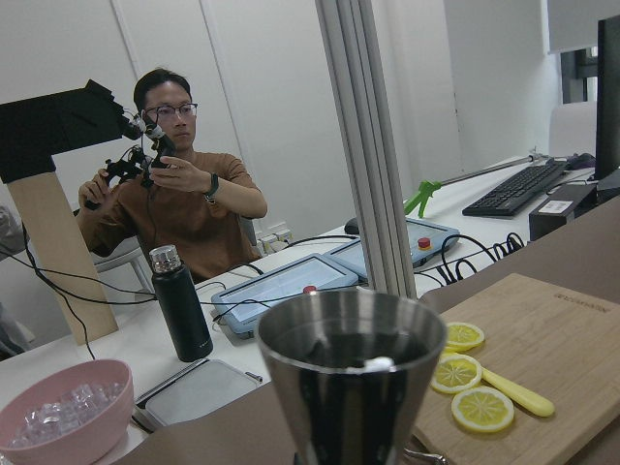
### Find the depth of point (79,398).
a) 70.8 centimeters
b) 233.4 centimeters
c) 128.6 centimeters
a) 70.8 centimeters

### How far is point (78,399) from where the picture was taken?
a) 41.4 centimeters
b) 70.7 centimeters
b) 70.7 centimeters

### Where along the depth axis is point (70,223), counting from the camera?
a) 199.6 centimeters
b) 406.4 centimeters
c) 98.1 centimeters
c) 98.1 centimeters

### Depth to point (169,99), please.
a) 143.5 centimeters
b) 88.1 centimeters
a) 143.5 centimeters

